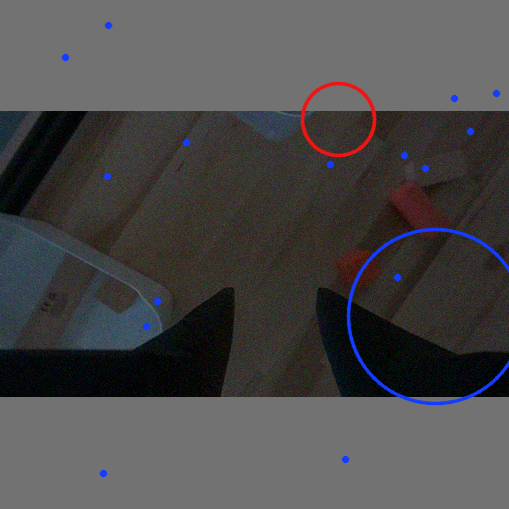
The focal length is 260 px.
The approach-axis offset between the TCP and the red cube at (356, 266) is 0.152 m.
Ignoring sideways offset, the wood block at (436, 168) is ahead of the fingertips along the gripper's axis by 0.200 m.
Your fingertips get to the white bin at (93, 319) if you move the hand 0.187 m left, 0.103 m down and 0.139 m forward.
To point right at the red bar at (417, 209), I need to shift 0.161 m right and 0.010 m up.
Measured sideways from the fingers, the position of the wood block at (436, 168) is 0.187 m right.
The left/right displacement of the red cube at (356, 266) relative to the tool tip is 0.093 m right.
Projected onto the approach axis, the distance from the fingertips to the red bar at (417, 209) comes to 0.177 m.
